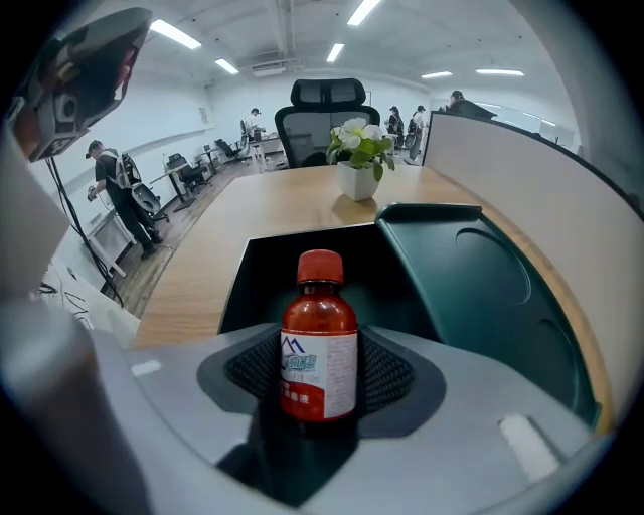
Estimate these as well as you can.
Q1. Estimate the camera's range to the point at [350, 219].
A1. 26 centimeters.

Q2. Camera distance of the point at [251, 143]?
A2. 228 centimeters.

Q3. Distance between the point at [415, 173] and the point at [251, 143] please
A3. 297 centimeters.

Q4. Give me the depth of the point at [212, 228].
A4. 26 centimeters.

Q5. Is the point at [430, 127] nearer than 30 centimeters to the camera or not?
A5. No.

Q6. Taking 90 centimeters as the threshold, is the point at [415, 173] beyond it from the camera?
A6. No.

